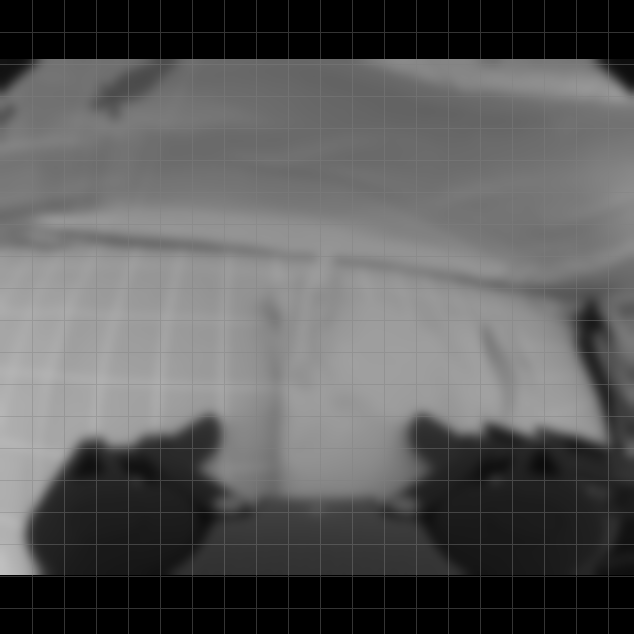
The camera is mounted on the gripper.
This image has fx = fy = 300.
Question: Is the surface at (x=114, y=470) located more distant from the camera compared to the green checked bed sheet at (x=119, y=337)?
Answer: no

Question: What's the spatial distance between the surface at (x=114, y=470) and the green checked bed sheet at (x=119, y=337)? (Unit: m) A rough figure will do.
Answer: 0.12m

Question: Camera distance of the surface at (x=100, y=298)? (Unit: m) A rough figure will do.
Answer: 0.16m

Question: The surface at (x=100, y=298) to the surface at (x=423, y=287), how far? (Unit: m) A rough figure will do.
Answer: 0.28m

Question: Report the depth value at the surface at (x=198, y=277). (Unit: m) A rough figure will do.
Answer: 0.20m

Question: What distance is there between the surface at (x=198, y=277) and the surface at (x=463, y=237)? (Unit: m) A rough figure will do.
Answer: 0.28m

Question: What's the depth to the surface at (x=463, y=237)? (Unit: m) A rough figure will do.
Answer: 0.29m

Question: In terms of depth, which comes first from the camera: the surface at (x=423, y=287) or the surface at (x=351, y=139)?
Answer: the surface at (x=351, y=139)

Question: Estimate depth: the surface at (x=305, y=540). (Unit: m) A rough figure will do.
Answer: 0.05m

